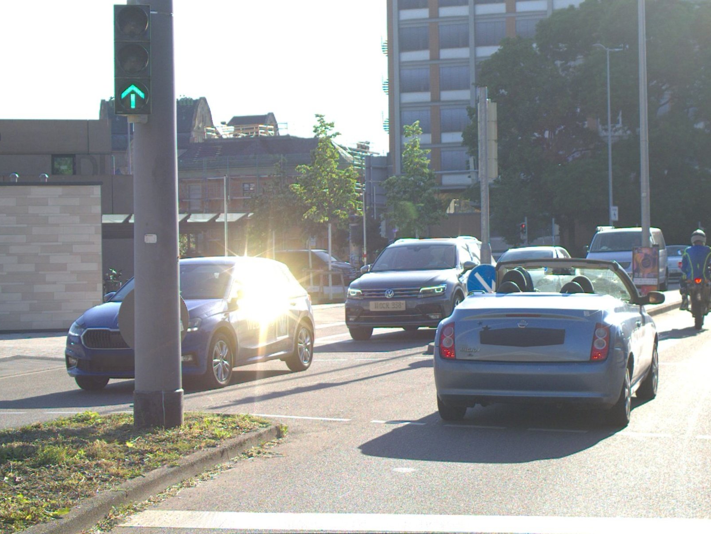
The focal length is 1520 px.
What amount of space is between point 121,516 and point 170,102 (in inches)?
155

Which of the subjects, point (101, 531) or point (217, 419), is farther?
point (217, 419)

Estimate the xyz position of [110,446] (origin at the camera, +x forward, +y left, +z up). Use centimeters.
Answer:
(1029, 166, -120)

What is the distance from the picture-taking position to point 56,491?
8677mm

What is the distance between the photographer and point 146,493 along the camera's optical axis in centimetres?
886

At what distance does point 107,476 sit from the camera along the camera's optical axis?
368 inches

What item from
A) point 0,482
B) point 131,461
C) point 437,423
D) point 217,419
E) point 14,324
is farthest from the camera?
point 14,324

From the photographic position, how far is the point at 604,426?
13.1m

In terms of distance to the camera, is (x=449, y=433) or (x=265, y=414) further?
(x=265, y=414)

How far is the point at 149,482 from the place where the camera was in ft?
30.2

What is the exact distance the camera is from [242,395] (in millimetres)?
15649

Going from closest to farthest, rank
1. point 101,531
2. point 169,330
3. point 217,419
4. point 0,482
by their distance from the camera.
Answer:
1. point 101,531
2. point 0,482
3. point 169,330
4. point 217,419

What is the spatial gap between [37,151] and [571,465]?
58033 millimetres

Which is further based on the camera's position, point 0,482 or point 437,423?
point 437,423

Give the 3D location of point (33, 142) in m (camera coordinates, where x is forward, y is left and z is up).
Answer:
(66.33, 14.01, 5.40)

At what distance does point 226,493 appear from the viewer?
9.36m

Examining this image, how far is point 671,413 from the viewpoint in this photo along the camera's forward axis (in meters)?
14.2

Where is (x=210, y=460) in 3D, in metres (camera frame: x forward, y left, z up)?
(10.06, 0.96, -1.27)

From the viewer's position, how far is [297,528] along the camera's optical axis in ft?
27.1

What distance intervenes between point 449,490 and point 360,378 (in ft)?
26.1

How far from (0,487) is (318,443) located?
346cm

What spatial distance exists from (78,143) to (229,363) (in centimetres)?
5174

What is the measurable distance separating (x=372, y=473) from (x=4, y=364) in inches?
487
